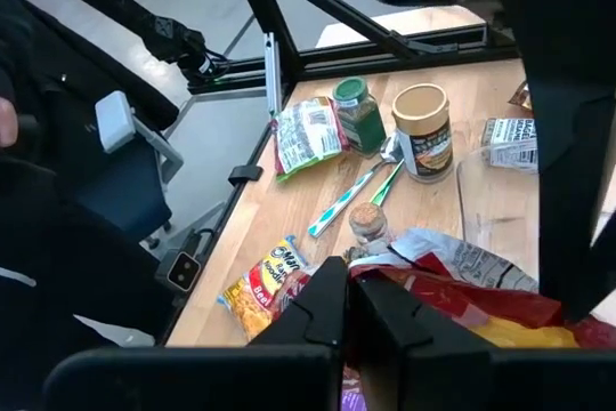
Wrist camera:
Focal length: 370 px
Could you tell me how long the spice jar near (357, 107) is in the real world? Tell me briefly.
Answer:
Tip to tip, the spice jar near (357, 107) measures about 11 centimeters.
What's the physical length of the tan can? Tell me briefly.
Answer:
At full length, the tan can measures close to 12 centimeters.
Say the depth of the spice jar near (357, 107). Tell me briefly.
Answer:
The spice jar near (357, 107) appears at a camera distance of 46 centimeters.
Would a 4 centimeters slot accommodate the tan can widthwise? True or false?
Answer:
false
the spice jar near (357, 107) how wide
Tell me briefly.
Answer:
The real-world width of the spice jar near (357, 107) is close to 5 centimeters.
